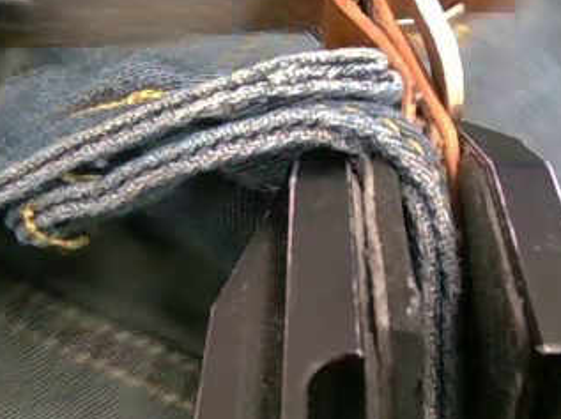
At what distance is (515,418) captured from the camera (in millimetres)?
61

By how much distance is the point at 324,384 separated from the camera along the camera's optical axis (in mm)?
59

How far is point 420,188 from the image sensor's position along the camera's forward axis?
0.248 ft

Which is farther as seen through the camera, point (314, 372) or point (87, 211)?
point (87, 211)

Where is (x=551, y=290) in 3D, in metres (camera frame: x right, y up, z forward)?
(0.025, -0.007, 0.062)

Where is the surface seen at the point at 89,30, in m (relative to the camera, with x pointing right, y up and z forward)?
(-0.028, 0.026, 0.104)

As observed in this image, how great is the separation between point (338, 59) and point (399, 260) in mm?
27

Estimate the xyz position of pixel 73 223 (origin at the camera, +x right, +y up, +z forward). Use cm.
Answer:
(-2.4, -0.2, 8.4)

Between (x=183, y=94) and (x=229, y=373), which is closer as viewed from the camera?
(x=229, y=373)

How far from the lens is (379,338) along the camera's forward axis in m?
0.063

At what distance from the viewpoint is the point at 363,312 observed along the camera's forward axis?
63 mm

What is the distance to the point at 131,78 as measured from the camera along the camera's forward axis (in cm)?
11.2

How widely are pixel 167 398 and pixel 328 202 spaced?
0.065 m

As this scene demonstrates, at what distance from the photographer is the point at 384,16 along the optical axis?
92 millimetres

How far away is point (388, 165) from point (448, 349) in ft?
0.068

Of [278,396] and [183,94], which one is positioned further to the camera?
[183,94]

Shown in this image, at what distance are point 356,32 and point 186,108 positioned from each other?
0.025 metres

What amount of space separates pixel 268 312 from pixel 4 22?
6.3 cm

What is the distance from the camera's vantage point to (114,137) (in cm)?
8.1

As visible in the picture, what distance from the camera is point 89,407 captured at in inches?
4.82
